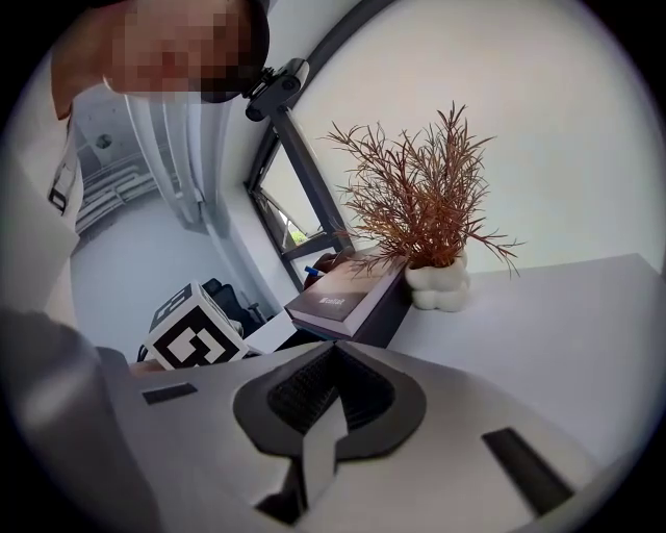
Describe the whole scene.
The view is a tilted fisheye image of a bright room, with a light-coloured gripper with dark parts in the foreground. Beyond it are a reddish-brown plant in a rounded white pot, a thick book and a cube with black-and-white markings, near a dark-framed window. A person whose face is pixelated leans in at the upper left, with pale curtains behind.
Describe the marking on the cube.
It has bold black-and-white square patterns, like fiducial markers, on its faces.
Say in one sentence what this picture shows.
A gripper-mounted fisheye camera looks over a white surface holding a potted plant with reddish-brown foliage and a thick book, with a person leaning in at the upper left.
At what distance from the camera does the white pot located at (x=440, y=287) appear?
About 20.4cm
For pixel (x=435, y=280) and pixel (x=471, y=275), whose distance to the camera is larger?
Pixel (x=471, y=275)
